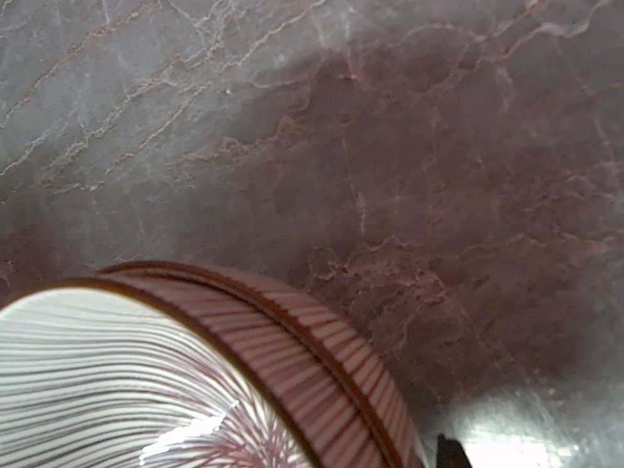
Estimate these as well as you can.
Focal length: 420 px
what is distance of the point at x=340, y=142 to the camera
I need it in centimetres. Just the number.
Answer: 13.6
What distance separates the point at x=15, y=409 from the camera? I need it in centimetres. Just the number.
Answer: 11.2
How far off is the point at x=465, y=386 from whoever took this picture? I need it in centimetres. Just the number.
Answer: 12.2
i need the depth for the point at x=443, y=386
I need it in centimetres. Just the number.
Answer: 12.5
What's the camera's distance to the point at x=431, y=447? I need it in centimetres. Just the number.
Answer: 12.8
